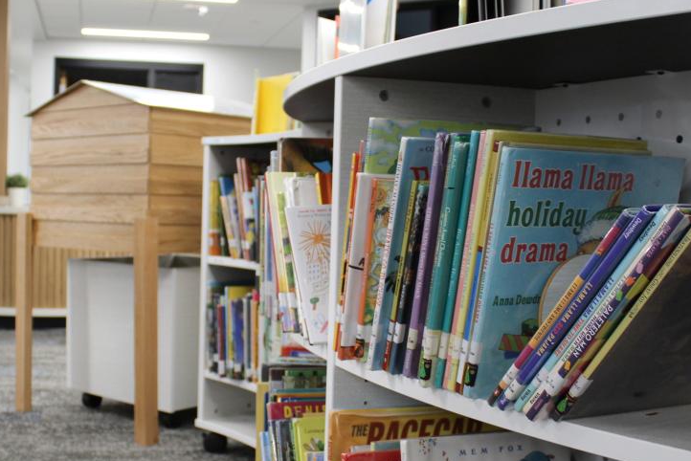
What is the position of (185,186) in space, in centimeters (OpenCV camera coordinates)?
(-53, -15, 293)

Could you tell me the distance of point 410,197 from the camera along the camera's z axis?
0.99 metres

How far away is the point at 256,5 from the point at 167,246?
20.2 ft

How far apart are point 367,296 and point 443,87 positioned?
0.33 metres

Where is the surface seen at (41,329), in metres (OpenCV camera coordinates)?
(-2.04, 0.67, 5.84)

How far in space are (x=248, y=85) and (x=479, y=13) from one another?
399 inches

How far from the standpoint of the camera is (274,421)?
1490 millimetres

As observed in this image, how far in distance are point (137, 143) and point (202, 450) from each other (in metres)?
1.00

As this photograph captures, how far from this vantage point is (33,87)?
1054 centimetres

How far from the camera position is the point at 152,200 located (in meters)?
2.79

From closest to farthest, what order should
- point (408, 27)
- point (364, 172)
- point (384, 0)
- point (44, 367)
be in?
point (364, 172) < point (384, 0) < point (44, 367) < point (408, 27)

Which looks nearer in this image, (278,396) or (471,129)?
(471,129)

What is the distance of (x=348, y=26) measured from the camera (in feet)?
5.42

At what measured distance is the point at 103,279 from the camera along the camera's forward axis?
3.15 m

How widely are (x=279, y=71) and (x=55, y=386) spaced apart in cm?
793

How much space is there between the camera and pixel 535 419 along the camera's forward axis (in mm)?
837

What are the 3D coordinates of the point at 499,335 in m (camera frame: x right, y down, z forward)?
(0.15, 0.10, 0.89)

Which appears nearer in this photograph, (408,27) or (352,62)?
(352,62)

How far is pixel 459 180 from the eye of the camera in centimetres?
92

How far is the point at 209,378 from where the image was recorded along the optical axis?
2.81 m

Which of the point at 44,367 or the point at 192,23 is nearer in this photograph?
the point at 44,367

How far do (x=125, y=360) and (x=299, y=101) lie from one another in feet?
6.27

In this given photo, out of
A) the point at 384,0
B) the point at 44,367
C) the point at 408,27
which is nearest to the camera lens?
the point at 384,0
